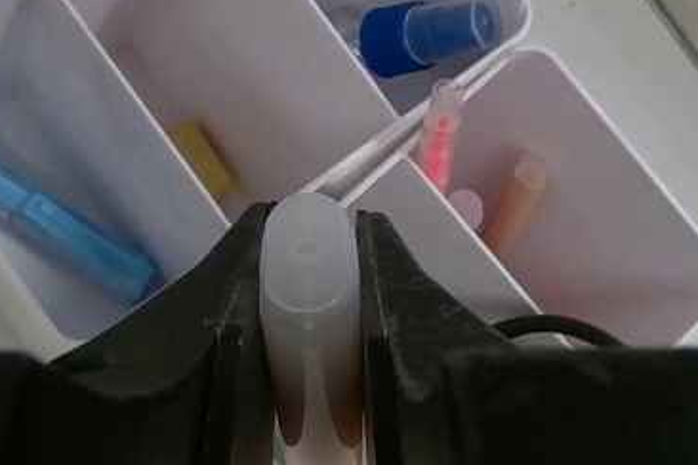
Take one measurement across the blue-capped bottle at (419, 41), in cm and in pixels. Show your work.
Actual span ≈ 2.1 cm
Edges: (414, 0), (423, 68)
Span in the image = √((423 − 414)² + (68 − 0)²) = 69 px
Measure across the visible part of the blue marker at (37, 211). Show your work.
Actual span ≈ 1.5 cm
Edges: (23, 233), (49, 195)
Span in the image = √((49 − 23)² + (233 − 195)²) = 46 px
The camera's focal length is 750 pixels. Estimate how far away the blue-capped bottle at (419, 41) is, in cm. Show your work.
Depth = focal length × actual span / span in the image = 750 × 2.1 / 69 = 22.8 cm
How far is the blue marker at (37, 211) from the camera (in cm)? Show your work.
Depth = focal length × actual span / span in the image = 750 × 1.5 / 46 = 24.5 cm
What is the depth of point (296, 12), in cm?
21.3
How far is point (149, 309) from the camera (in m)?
0.093
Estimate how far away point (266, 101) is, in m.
0.246
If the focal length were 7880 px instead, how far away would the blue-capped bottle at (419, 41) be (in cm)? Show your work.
Depth = focal length × actual span / span in the image = 7880 × 2.1 / 69 = 239.8 cm
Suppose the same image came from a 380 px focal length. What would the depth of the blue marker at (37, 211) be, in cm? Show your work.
Depth = focal length × actual span / span in the image = 380 × 1.5 / 46 = 12.4 cm
